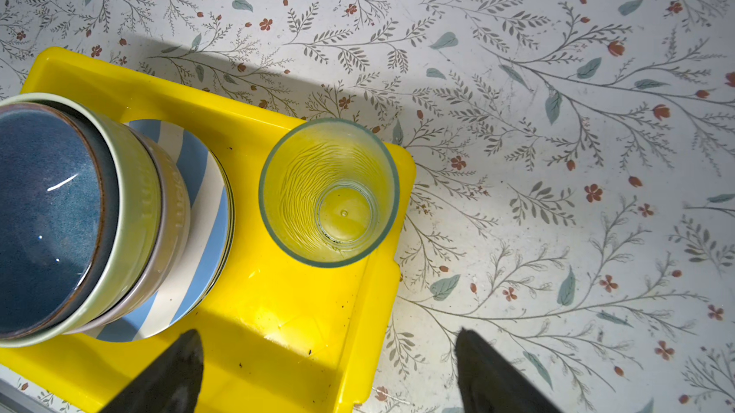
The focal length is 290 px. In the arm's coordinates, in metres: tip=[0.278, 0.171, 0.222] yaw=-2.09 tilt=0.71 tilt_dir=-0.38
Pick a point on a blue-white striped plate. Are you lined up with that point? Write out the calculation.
Blue-white striped plate: at (194, 274)
Where the gripper would land if lowered straight down: (353, 285)
Error right in the picture ≈ -0.145 m
Error up in the picture ≈ 0.012 m
Picture right, in the arm's axes = (cos(yaw), sin(yaw)) = (cos(-2.09), sin(-2.09)) = (-0.496, -0.868)
Picture up, in the arm's axes = (-sin(yaw), cos(yaw)) = (0.868, -0.496)
Move = error right × picture right + error up × picture up = -0.145 × (-0.496, -0.868) + 0.012 × (0.868, -0.496) = (0.082, 0.120) m
New position = tip + move = (0.278, 0.171) + (0.082, 0.120) = (0.360, 0.291) m
Length of the move = √(0.082² + 0.120²) = 0.145 m
Lined up (within 0.02 m)? 0.145 ≥ 0.02, so no
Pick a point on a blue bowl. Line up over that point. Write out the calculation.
Blue bowl: at (23, 180)
Where the gripper would land if lowered straight down: (353, 285)
Error right in the picture ≈ -0.252 m
Error up in the picture ≈ 0.083 m
Picture right, in the arm's axes = (cos(yaw), sin(yaw)) = (cos(-2.09), sin(-2.09)) = (-0.496, -0.868)
Picture up, in the arm's axes = (-sin(yaw), cos(yaw)) = (0.868, -0.496)
Move = error right × picture right + error up × picture up = -0.252 × (-0.496, -0.868) + 0.083 × (0.868, -0.496) = (0.197, 0.178) m
New position = tip + move = (0.278, 0.171) + (0.197, 0.178) = (0.475, 0.349) m
Length of the move = √(0.197² + 0.178²) = 0.266 m
Lined up to begin with (within 0.02 m)? 0.266 ≥ 0.02, so no
